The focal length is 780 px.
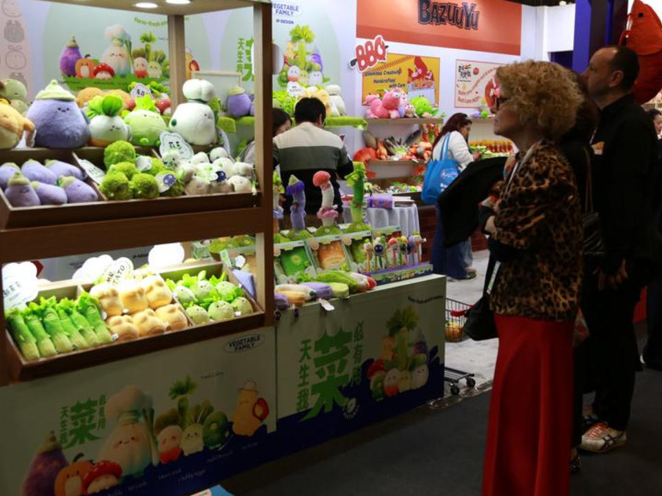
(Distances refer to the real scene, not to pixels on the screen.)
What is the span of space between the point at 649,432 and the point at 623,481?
677mm

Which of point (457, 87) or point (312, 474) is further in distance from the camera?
point (457, 87)

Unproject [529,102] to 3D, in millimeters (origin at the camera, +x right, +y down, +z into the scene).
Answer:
(705, -516, 2773)

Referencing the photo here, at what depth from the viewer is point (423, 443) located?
12.6ft

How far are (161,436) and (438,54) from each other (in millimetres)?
7658

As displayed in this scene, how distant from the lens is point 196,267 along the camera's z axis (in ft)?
11.9

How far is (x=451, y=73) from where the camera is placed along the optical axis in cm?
1004

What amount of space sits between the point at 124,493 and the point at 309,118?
271 cm

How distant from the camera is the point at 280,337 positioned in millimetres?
3557

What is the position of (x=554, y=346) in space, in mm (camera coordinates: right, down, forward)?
(808, 356, 2828)

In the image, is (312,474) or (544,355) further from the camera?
(312,474)

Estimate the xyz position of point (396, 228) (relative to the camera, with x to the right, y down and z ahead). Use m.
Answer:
(0.38, -0.11, 4.46)

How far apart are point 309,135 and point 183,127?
146 cm

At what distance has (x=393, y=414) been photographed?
4.14 metres

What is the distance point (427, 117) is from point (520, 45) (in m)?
3.07

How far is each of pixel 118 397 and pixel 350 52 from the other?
6248 millimetres

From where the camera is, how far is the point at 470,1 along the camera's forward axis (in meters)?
10.2

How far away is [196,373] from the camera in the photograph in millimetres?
3239

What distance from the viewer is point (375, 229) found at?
4340 millimetres

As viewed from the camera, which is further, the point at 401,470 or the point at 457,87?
the point at 457,87

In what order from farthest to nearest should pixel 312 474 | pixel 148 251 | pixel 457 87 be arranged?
pixel 457 87
pixel 148 251
pixel 312 474

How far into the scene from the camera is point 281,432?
3.61 metres

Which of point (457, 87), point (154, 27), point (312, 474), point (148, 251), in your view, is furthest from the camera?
point (457, 87)
